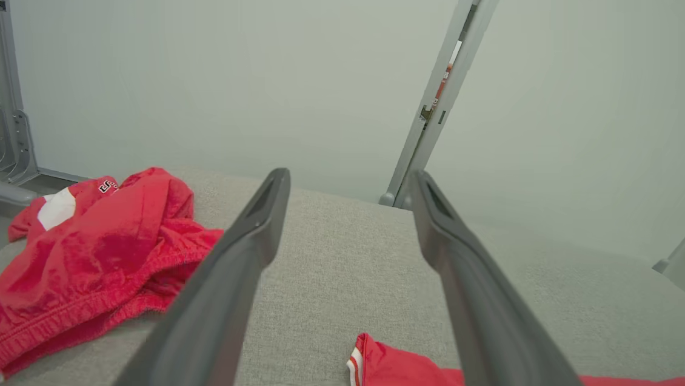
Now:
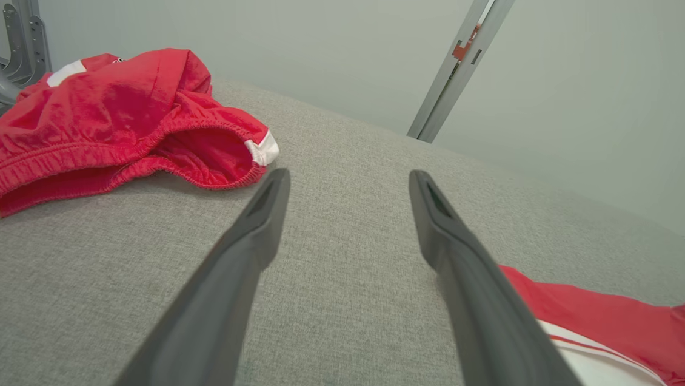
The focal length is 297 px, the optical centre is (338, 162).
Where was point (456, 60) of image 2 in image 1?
[424, 122]
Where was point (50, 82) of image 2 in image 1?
[42, 220]
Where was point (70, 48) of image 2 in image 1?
[53, 137]
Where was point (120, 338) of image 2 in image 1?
out of view
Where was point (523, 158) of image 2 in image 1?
[499, 203]
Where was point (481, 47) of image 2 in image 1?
[446, 107]
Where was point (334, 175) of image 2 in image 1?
[312, 276]
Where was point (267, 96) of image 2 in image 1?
[247, 189]
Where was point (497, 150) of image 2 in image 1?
[473, 197]
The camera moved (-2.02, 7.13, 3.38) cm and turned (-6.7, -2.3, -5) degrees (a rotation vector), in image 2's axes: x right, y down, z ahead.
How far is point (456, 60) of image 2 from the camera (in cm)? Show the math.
Same point in image 1: (424, 122)
Lens distortion: small
Without the rotation = (424, 122) rotated by (6.7, 2.3, 5) degrees = (444, 94)
Parallax in y = 94 - 60 = 34 px
Pixels from centre = 94 - 162 = -68 px
Depth = (focal length × move down - pixels from centre × move ahead) / parallax = (297 × 7.13 - (-68) × 3.38) / 34 = (2117.61 - (-229.84)) / 34 = 2347.45 / 34 = 69.0 cm
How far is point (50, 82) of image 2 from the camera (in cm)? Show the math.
Same point in image 1: (42, 220)
Lens distortion: too large to triangulate
Depth ≈ 27.2 cm
